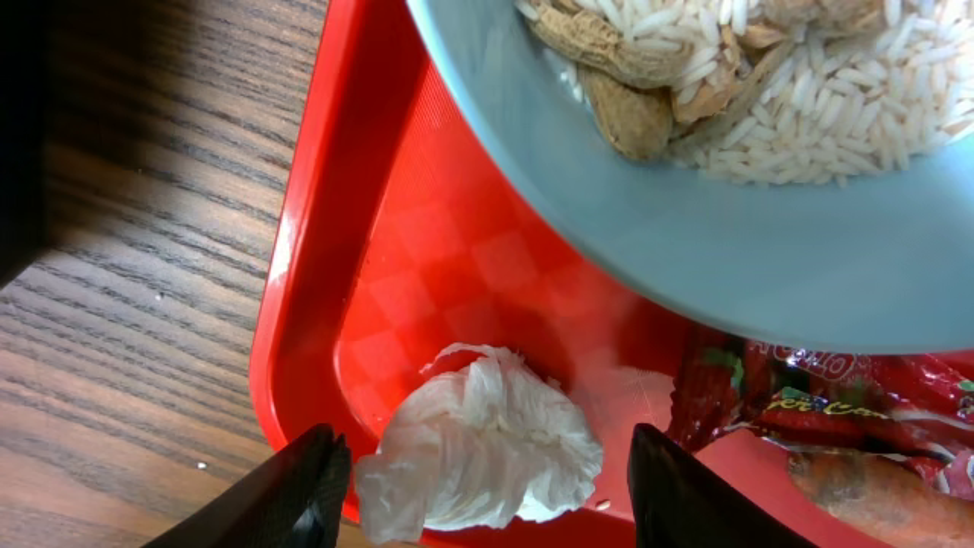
Lining the jaws up with the small pale blue-white bowl @ (813, 267) requires a translation of 0.05 m to the right and 0.04 m up.
The lateral move that lines the hand up with the candy wrapper @ (884, 405) is 0.09 m to the right.
